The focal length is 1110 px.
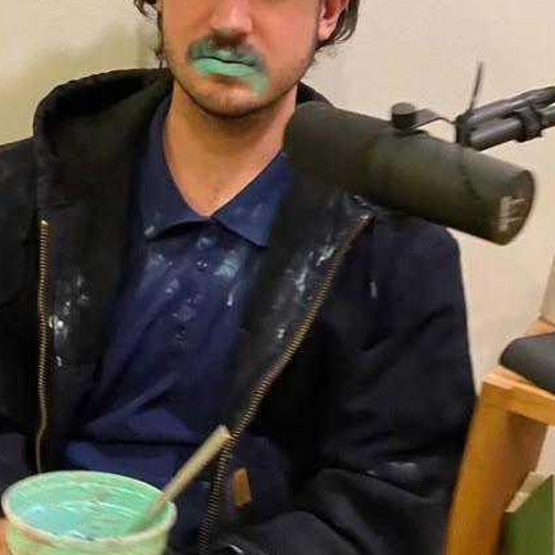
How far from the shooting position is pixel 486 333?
1.48 metres

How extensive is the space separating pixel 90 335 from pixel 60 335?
0.03 m

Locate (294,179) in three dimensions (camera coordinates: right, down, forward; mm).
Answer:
(16, -92, 1050)

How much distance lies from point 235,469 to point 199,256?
20cm

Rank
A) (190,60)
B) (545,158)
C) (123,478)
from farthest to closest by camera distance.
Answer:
1. (545,158)
2. (190,60)
3. (123,478)

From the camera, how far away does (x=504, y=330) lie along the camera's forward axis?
58.3 inches

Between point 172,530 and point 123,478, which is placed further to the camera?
point 172,530

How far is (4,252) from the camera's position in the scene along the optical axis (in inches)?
41.1

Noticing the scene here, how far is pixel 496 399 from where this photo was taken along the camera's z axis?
3.32 feet

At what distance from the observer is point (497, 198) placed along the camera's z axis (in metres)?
0.65

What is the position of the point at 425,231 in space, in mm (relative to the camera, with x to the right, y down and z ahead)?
(139, -43, 1053)

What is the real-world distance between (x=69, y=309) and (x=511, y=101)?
0.47 metres

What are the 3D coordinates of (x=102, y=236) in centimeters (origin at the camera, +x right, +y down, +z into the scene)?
(-16, -4, 105)

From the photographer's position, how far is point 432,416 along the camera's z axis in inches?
40.8

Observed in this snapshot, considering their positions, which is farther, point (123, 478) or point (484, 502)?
point (484, 502)

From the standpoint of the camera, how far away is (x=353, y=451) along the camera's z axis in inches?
40.1

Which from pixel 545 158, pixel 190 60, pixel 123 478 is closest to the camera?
pixel 123 478

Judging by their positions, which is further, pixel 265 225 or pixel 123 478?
pixel 265 225

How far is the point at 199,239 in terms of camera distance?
1.06 metres

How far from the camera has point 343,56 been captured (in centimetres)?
128

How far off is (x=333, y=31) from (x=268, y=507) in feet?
1.58

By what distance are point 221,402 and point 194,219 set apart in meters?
0.18

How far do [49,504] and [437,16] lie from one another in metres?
0.77
